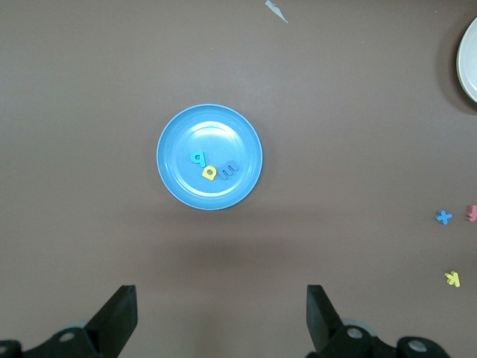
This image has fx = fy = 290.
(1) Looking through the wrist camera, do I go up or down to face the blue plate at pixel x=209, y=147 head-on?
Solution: up
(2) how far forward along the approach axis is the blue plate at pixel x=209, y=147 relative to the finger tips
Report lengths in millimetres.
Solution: approximately 401mm
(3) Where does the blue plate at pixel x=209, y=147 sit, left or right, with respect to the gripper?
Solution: left
